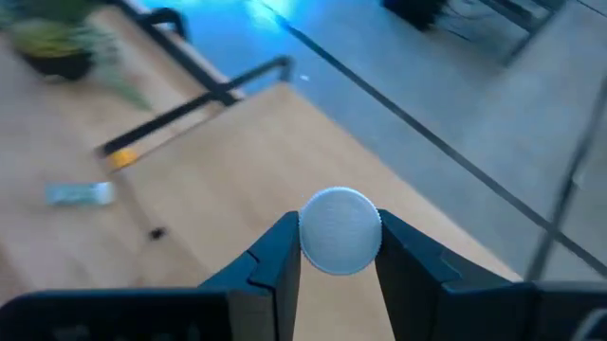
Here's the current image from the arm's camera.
Give me the range from the camera to the shelf board at pixel (237,189).
a. 0.06 m
b. 0.59 m
c. 0.12 m
d. 0.27 m
d. 0.27 m
The surface at (543,21) or the white cap at pixel (339,231), which one's closer?
a. the surface at (543,21)
b. the white cap at pixel (339,231)
b. the white cap at pixel (339,231)
At what distance from the camera does the surface at (552,228) appear?
a. 0.90 m
b. 1.71 m
c. 3.27 m
b. 1.71 m
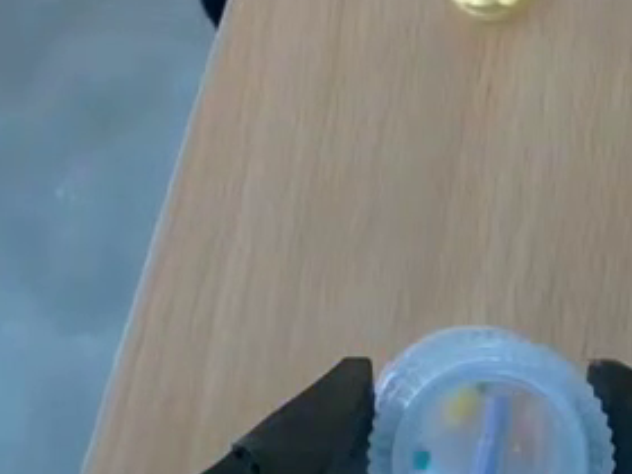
Give me the range from the camera to the surface at (125,283).
a. 1.38 m
b. 4.04 m
c. 2.36 m
d. 6.90 m
a. 1.38 m
The surface at (5,145) or the surface at (238,163), which one's closer?
a. the surface at (238,163)
b. the surface at (5,145)
a. the surface at (238,163)
At what distance from the camera does the surface at (170,299) appear?
a. 0.07 m
b. 0.18 m
c. 0.11 m
b. 0.18 m
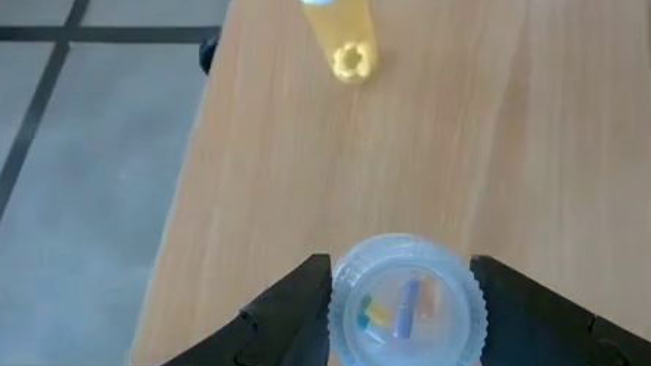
Give me the range from the camera to the yellow bottle at pixel (331,5).
a. 0.34 m
b. 0.16 m
b. 0.16 m
The surface at (492,100) or the surface at (85,123), which one's closer?
a. the surface at (85,123)
b. the surface at (492,100)
b. the surface at (492,100)
At what distance from the camera does the surface at (214,312) appear?
a. 0.06 m
b. 0.11 m
c. 0.19 m
d. 0.04 m
c. 0.19 m
